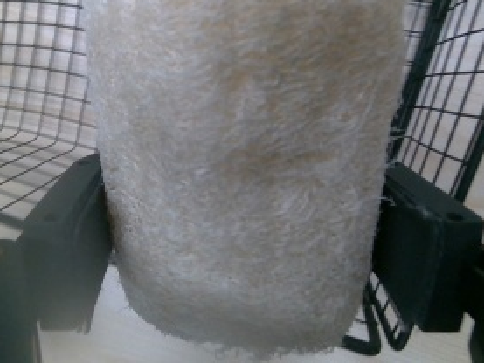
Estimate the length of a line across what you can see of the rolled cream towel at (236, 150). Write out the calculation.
True size ≈ 5.2 cm
Edge pixels: (100, 150), (385, 150)
Size in the image = 385 - 100 = 285 px
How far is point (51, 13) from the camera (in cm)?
21.4
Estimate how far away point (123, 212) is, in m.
0.077
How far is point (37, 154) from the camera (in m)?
0.231
